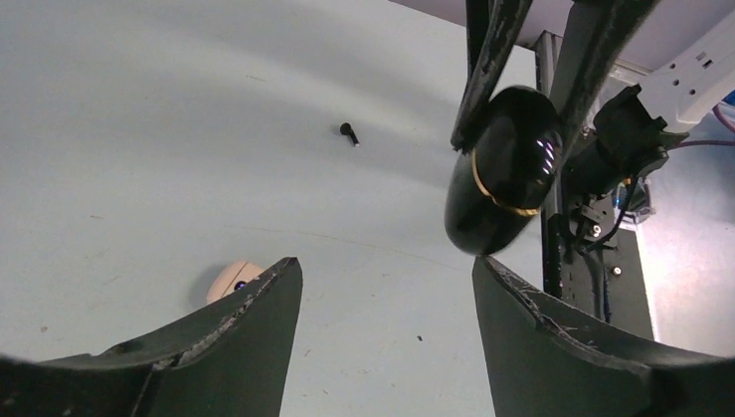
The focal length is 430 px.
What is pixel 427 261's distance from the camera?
46.4 centimetres

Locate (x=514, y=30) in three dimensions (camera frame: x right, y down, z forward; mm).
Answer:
(44, -53, 125)

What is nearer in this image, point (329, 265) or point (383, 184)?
point (329, 265)

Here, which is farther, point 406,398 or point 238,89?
point 238,89

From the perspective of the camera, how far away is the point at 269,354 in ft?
0.350

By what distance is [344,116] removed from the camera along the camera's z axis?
537 mm

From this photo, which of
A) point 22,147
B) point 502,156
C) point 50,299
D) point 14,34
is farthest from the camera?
point 14,34

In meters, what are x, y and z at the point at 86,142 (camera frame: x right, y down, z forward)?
(-0.285, -0.066, 0.447)

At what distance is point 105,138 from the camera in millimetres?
453

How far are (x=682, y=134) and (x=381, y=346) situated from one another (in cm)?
38.2

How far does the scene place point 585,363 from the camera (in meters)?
0.060

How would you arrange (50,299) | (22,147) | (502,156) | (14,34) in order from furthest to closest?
(14,34)
(22,147)
(50,299)
(502,156)

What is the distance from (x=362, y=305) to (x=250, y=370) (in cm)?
33.6

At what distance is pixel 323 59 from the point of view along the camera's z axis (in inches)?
22.79

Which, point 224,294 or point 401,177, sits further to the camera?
point 401,177

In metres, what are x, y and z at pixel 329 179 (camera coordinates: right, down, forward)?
(-0.042, -0.032, 0.487)

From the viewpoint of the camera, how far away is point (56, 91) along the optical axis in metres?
0.469

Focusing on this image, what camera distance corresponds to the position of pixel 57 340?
0.356m

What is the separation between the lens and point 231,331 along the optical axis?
0.085 meters

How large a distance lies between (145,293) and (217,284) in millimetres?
64

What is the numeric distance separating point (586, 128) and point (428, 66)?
0.818 feet

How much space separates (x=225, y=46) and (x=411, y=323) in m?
0.411

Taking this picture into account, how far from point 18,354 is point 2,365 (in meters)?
0.402
